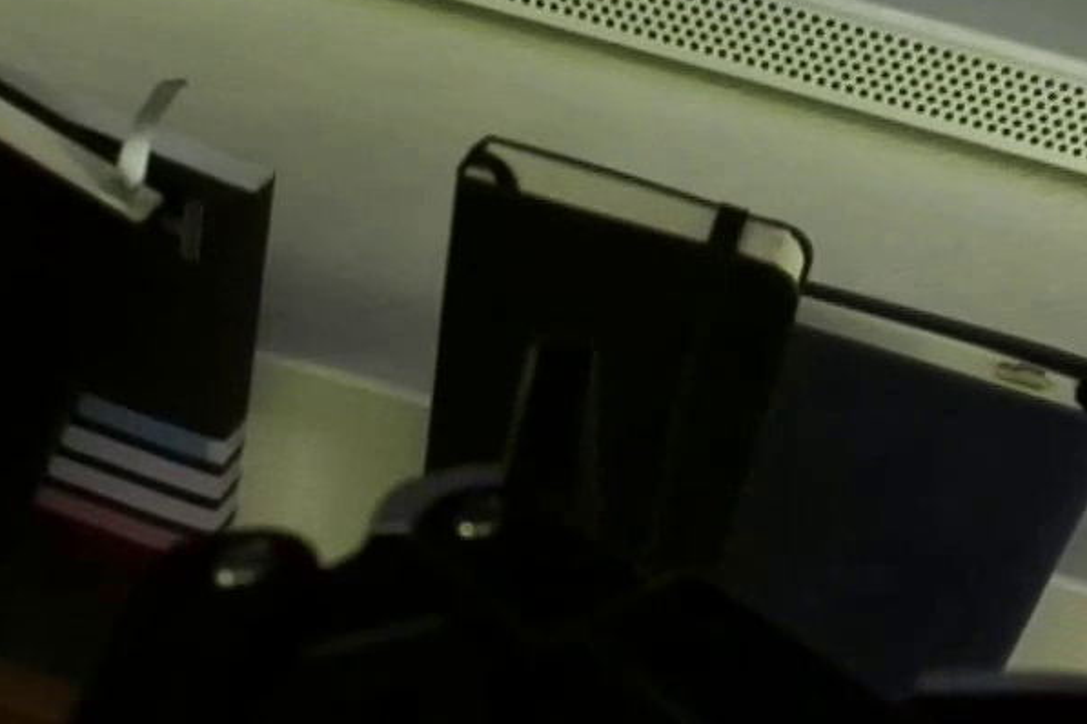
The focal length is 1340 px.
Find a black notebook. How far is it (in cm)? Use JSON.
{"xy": [609, 264], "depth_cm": 24.9}
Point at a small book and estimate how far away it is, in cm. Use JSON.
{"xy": [940, 437], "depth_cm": 27.6}
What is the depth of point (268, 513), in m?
0.359
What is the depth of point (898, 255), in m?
0.446
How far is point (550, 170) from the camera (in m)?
0.251
